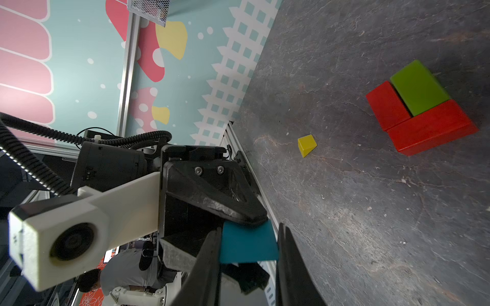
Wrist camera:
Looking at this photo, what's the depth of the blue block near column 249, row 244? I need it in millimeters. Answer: 85mm
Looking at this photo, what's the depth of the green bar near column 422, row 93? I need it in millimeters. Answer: 194mm
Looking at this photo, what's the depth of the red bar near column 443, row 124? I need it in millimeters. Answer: 175mm
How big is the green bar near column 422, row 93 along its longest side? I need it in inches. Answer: 2.3in
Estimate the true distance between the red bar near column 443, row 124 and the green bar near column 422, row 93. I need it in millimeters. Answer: 40mm
